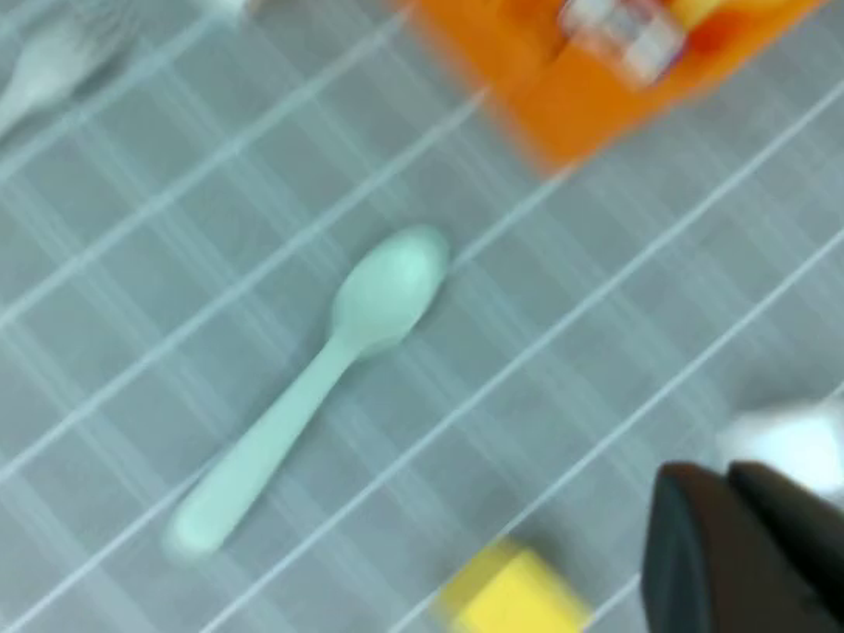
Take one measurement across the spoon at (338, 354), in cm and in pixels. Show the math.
Actual span ≈ 16.5 cm
Opposite edges: (177, 556), (437, 231)
Apparent span = sqrt((437 - 177)^2 + (556 - 231)^2) = 416 px
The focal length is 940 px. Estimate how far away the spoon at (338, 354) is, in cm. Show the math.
Distance = focal length * actual span / apparent span = 940 * 16.5 / 416 = 37.3 cm
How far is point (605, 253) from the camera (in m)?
0.396
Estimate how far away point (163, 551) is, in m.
0.364
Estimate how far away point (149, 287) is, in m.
0.375
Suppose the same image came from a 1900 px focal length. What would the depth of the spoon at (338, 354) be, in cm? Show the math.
Distance = focal length * actual span / apparent span = 1900 * 16.5 / 416 = 75.4 cm
